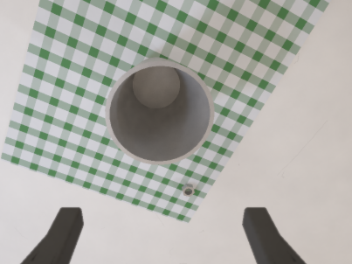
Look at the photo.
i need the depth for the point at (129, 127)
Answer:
217 millimeters, roughly.
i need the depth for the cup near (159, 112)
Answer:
267 millimeters, roughly.
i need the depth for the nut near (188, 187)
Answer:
311 millimeters, roughly.
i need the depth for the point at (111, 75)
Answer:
261 millimeters, roughly.
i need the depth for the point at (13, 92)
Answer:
260 millimeters, roughly.
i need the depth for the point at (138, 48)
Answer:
254 millimeters, roughly.
